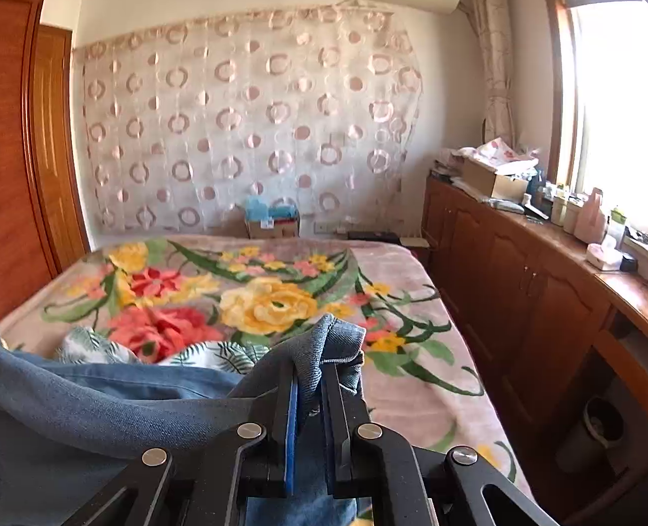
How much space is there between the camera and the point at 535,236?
3.291 feet

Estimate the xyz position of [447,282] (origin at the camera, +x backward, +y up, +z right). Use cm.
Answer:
(-167.9, -9.5, 68.9)

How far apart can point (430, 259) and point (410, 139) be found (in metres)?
0.748

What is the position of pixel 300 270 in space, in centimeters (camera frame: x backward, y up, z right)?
(-111.6, -2.5, -8.4)

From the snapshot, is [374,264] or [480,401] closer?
[480,401]

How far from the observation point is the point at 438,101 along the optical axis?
1.715 meters

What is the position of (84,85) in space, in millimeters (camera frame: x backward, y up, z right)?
(-1444, 1291, -1588)

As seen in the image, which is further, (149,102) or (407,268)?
(149,102)

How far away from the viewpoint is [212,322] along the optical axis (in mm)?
817

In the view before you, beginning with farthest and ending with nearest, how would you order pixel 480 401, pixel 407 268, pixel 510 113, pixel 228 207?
1. pixel 228 207
2. pixel 510 113
3. pixel 407 268
4. pixel 480 401

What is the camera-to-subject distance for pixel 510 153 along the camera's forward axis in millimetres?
1401

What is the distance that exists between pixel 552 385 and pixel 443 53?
1.904m

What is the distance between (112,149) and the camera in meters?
1.673

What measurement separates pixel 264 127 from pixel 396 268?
3.912ft

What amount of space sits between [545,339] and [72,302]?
63.61 inches

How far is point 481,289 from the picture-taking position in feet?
4.419

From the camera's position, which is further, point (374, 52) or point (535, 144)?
point (374, 52)

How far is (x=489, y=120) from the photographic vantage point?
1.510 metres

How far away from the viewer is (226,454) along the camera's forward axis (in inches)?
2.32

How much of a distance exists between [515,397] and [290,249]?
3.633 ft

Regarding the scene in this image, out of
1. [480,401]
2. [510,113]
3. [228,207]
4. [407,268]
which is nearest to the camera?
[480,401]

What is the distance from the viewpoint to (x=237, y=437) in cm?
6.5

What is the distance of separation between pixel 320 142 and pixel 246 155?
44.5 centimetres
